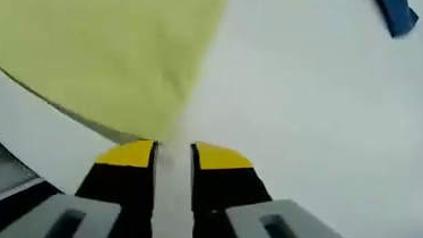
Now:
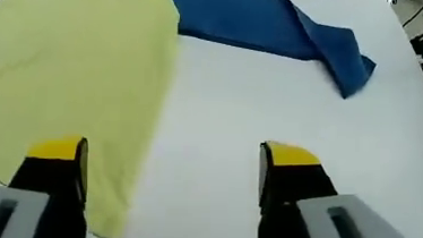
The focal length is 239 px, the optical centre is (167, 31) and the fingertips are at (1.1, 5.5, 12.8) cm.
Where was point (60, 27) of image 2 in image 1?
out of view
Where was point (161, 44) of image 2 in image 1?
out of view
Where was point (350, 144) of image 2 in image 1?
[395, 83]
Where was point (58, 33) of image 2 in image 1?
out of view
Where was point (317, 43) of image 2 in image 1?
out of view
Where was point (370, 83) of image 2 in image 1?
[413, 32]
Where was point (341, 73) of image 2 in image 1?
[392, 12]
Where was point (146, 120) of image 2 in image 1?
[209, 12]
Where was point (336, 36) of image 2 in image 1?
out of view
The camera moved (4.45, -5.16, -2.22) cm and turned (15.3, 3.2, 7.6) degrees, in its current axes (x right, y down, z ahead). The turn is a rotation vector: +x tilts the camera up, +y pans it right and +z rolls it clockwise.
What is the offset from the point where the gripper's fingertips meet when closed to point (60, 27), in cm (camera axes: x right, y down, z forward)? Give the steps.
Match in image 1: out of view, so can't triangulate
Depth ≈ 31.2 cm
Right of the camera ≈ -15.1 cm
Down from the camera ≈ -0.6 cm
Offset = (right, down, depth) - fingertips = (-15.1, -0.6, 31.2) - (1.1, 5.5, 12.8) = (-16.2, -6.1, 18.4) cm
If I closed now, would that point be between the fingertips? no
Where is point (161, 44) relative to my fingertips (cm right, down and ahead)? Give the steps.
Match in image 1: out of view, so can't triangulate
Depth ≈ 27.8 cm
Right of the camera = (x - centre x) × depth / focal length = (161 - 167) × 27.8 / 239 = -0.7 cm
Down from the camera = (y - centre y) × depth / focal length = (44 - 31) × 27.8 / 239 = 1.5 cm
Offset = (right, down, depth) - fingertips = (-0.7, 1.5, 27.8) - (1.1, 5.5, 12.8) = (-1.8, -4.0, 15.0) cm
If I closed now, would that point be between the fingertips? no
